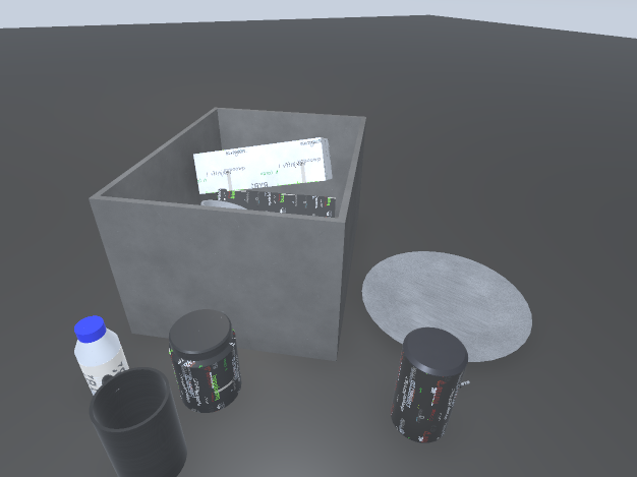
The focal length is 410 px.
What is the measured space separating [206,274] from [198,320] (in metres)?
0.064

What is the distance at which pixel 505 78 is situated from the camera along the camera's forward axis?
2164mm

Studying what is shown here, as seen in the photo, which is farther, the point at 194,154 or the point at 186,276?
the point at 194,154

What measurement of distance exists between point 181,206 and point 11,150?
106.2 cm

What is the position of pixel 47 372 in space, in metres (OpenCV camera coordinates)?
(-0.355, 0.176, 0.532)

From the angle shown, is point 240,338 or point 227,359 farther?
point 240,338

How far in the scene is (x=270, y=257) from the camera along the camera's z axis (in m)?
0.479

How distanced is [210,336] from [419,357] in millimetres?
225

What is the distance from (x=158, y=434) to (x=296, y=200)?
448 millimetres

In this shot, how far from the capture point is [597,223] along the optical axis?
889 mm

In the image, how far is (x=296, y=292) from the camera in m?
0.501

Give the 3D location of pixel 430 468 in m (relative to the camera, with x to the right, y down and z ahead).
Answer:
(0.121, 0.247, 0.437)

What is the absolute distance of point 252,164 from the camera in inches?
26.76

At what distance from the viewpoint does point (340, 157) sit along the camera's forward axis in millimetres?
812

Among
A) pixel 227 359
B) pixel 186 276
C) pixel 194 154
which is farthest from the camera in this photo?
pixel 194 154

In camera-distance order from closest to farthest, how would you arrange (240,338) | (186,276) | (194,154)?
(186,276) < (240,338) < (194,154)

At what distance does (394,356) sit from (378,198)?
47.9cm

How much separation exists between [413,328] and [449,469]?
203 mm

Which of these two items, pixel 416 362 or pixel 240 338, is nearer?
pixel 416 362

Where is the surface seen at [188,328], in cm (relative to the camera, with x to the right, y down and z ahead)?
(-14.6, 10.1, 45.9)

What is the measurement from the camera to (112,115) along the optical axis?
149.1 cm

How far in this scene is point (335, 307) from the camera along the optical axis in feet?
1.655

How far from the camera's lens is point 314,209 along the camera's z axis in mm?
744
